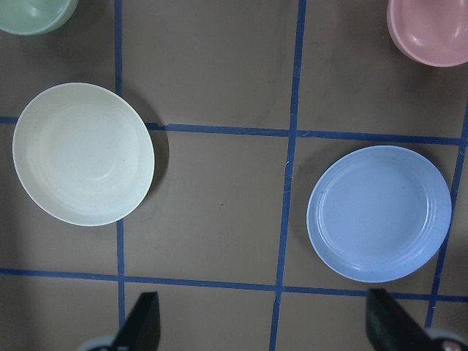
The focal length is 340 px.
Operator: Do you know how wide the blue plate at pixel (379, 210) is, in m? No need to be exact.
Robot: 0.20 meters
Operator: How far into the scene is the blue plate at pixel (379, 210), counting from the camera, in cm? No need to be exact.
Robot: 50 centimeters
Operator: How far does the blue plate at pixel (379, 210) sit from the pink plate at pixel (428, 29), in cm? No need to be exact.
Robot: 25 centimeters
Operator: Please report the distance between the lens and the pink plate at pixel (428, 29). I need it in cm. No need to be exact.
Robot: 44 centimeters
